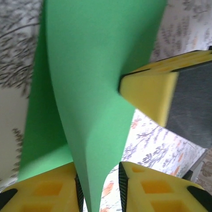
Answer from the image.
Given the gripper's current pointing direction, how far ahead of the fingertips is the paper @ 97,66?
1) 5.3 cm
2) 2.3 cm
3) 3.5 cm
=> 3) 3.5 cm
